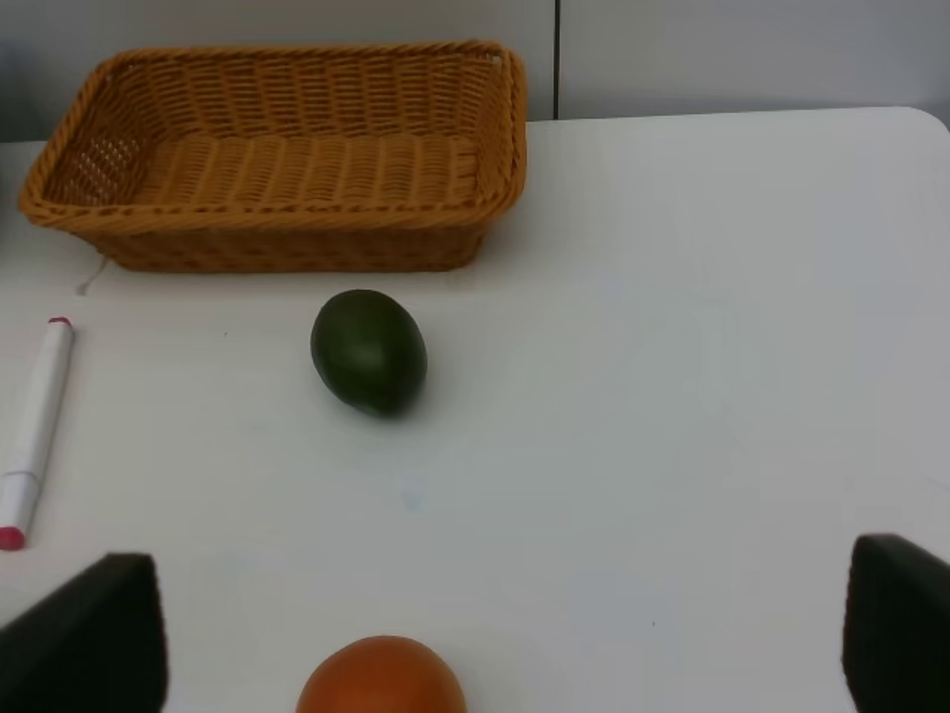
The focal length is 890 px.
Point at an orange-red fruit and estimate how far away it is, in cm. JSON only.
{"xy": [383, 681], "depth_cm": 33.5}
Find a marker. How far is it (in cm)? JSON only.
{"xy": [34, 428], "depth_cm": 49.0}
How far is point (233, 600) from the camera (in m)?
0.427
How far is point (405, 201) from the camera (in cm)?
65.3
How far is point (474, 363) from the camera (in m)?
0.523
